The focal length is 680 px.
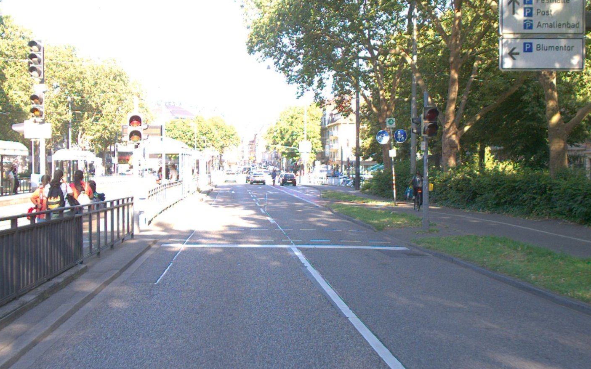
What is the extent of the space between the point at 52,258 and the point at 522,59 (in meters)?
10.5

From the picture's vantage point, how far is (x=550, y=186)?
2114 centimetres

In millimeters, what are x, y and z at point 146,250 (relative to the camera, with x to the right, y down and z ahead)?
(-3011, 1273, 13615)

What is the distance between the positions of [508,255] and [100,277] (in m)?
7.64

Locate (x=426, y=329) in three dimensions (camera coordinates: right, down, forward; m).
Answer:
(1.36, 1.44, 7.23)

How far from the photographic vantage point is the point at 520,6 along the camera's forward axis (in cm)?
1400

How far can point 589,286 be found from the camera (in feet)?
31.2

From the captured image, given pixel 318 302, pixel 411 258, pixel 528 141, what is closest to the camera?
pixel 318 302

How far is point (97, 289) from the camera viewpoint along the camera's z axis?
8.93 meters

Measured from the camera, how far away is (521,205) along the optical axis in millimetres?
23580

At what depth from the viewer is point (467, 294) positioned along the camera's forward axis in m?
9.47

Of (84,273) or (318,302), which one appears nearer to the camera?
(318,302)

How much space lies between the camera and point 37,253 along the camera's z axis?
26.8 feet

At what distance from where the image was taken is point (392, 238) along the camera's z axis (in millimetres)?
17673

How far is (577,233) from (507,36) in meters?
5.17

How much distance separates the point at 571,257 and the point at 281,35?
28.5 meters

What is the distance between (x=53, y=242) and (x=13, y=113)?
204ft

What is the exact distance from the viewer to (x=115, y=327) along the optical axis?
23.1ft

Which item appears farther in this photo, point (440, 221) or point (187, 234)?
point (440, 221)

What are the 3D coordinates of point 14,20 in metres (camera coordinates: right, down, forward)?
(-28.58, -15.83, 67.32)

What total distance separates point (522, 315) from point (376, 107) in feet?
125

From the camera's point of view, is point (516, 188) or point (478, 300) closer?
point (478, 300)

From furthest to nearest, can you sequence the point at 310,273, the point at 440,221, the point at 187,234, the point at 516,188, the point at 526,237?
the point at 516,188 > the point at 440,221 > the point at 187,234 > the point at 526,237 > the point at 310,273
